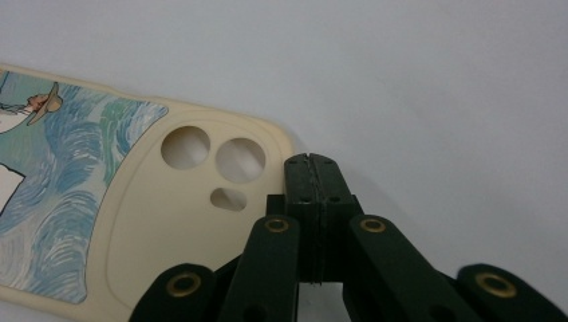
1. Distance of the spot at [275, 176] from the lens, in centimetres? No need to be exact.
9 centimetres
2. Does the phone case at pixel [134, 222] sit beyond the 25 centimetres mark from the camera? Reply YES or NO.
NO
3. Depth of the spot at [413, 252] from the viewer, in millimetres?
61 millimetres
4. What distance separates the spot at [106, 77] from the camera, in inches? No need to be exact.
5 inches
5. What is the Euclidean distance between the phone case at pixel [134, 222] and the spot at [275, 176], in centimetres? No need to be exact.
5 centimetres
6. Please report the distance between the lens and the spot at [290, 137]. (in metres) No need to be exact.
0.12 metres
